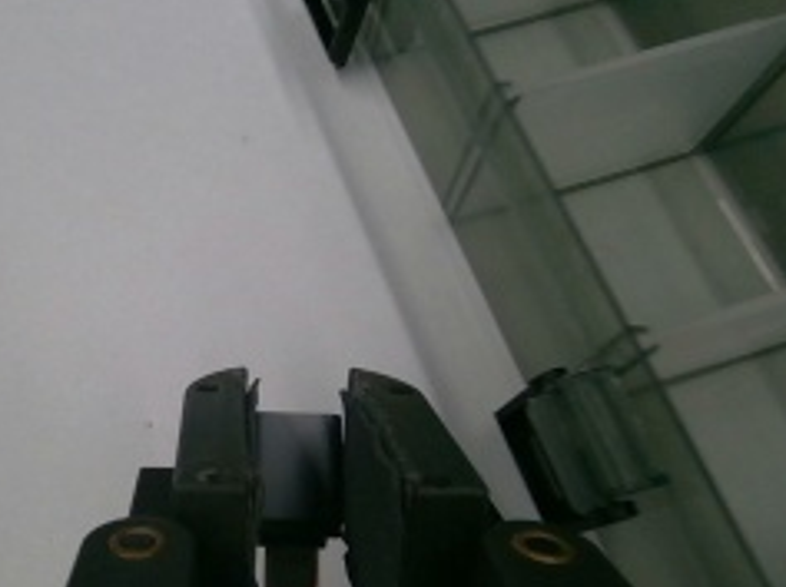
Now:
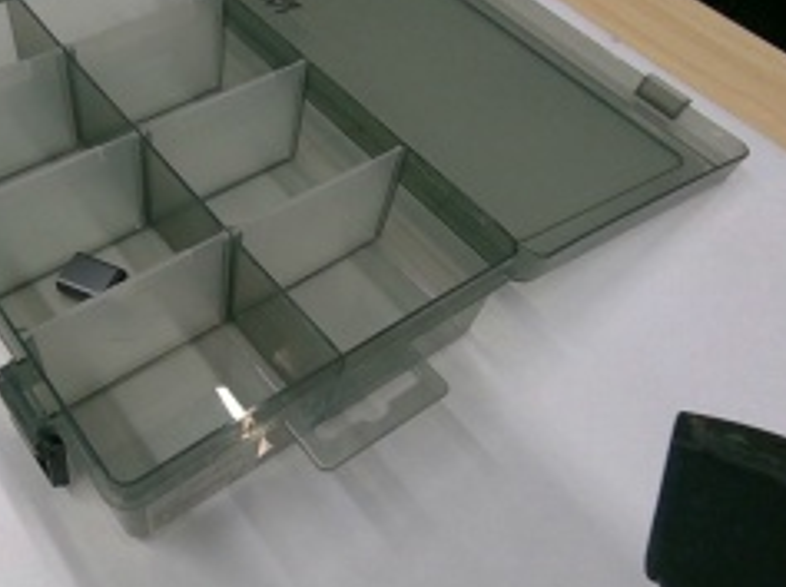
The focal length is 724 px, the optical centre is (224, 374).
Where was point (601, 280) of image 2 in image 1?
out of view
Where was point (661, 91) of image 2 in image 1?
out of view
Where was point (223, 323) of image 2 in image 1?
out of view
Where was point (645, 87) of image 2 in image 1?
out of view
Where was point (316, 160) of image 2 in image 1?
out of view
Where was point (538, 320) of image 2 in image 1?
out of view
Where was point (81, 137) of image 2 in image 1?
out of view
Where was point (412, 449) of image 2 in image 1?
out of view
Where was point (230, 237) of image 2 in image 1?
out of view
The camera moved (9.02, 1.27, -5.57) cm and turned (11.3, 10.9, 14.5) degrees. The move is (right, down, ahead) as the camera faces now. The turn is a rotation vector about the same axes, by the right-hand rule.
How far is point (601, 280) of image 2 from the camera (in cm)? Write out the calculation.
Match in image 1: out of view, so can't triangulate
Estimated depth ~ 24.7 cm
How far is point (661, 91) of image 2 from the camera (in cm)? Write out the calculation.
Match in image 1: out of view, so can't triangulate
Estimated depth ~ 28.6 cm
